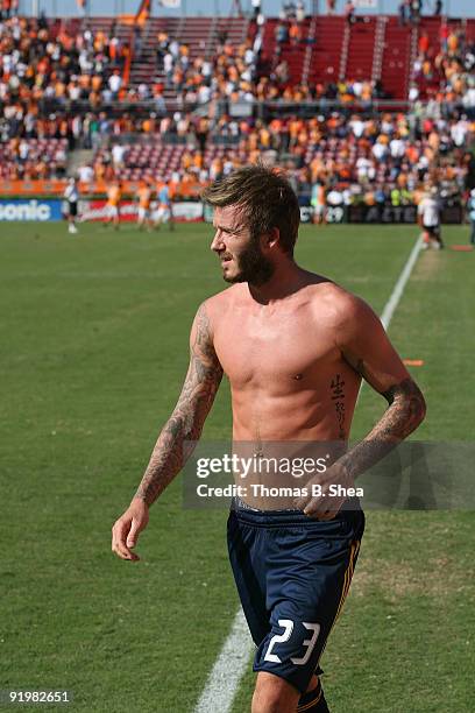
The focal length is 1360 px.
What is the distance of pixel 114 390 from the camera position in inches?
545

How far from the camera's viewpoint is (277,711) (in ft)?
13.8

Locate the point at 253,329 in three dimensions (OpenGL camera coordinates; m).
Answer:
(0.05, 0.09, -4.59)

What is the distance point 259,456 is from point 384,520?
4.44 meters

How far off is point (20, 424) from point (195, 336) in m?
7.50

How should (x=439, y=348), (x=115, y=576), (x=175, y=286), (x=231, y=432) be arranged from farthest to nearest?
(x=175, y=286) > (x=439, y=348) > (x=231, y=432) > (x=115, y=576)

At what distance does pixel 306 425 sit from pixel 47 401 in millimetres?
9103

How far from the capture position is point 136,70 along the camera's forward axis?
69000 millimetres

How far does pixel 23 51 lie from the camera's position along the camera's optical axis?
68.9 metres

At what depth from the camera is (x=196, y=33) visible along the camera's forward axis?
72188 millimetres

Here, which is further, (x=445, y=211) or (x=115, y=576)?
(x=445, y=211)

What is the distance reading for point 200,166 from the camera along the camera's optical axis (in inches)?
2267

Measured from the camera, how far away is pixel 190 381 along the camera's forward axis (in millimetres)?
4934

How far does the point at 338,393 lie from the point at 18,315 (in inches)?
669

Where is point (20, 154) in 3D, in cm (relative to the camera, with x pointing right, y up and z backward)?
(-971, 903, -6084)

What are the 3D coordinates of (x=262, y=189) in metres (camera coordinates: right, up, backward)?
(0.08, 0.54, -4.43)

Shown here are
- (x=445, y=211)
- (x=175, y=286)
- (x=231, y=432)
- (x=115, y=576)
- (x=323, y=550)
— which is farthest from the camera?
(x=445, y=211)

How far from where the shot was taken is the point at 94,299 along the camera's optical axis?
2334 cm

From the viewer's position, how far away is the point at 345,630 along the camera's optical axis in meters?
6.63

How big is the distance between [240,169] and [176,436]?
0.97 meters

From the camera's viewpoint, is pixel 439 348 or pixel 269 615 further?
pixel 439 348

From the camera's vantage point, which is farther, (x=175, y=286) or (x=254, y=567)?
(x=175, y=286)

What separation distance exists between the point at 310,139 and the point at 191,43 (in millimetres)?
15358
